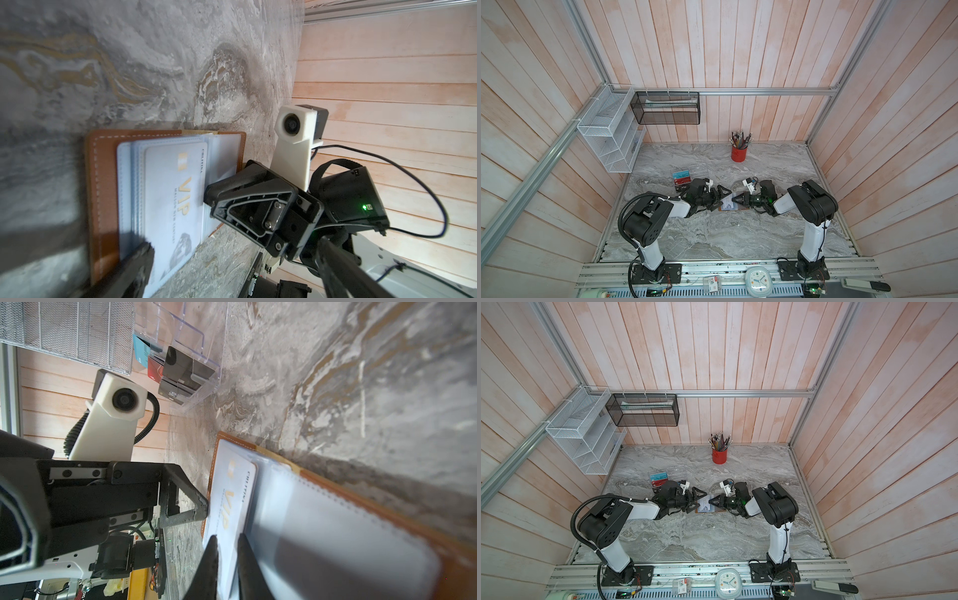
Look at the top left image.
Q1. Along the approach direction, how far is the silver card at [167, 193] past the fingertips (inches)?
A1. Roughly 1.0 inches.

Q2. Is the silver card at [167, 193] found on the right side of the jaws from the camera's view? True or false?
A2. False.

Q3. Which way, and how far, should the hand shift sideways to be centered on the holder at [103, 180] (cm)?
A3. Left by 5.9 centimetres.

